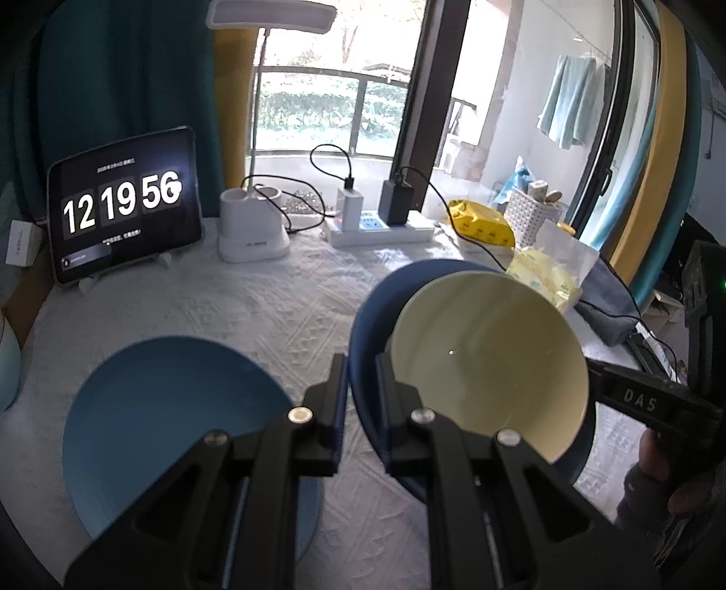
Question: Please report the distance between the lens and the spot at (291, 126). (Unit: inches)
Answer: 63.9 inches

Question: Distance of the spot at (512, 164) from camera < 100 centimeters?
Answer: no

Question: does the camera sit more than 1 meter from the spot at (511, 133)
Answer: yes

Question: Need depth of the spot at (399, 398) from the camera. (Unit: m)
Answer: 0.087 meters

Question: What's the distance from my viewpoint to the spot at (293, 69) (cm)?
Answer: 132.9 centimeters

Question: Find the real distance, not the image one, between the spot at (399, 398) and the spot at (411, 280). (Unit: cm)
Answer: 9.4 centimeters

